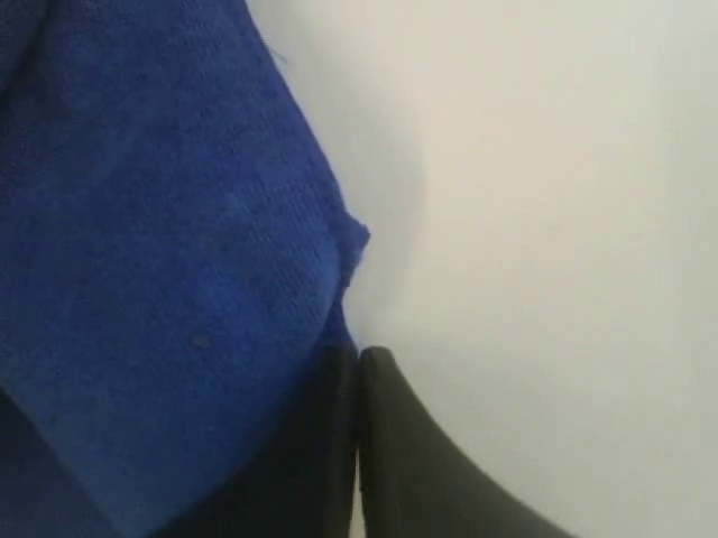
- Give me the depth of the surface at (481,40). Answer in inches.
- Roughly 4.3 in.
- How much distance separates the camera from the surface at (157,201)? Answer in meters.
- Roughly 0.107 m.
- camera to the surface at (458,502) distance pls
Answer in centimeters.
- Roughly 6.6 cm.
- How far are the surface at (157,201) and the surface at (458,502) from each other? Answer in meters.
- Roughly 0.076 m.
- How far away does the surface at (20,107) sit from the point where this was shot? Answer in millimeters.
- Roughly 107 mm.
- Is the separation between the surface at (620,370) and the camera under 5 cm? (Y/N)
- N.
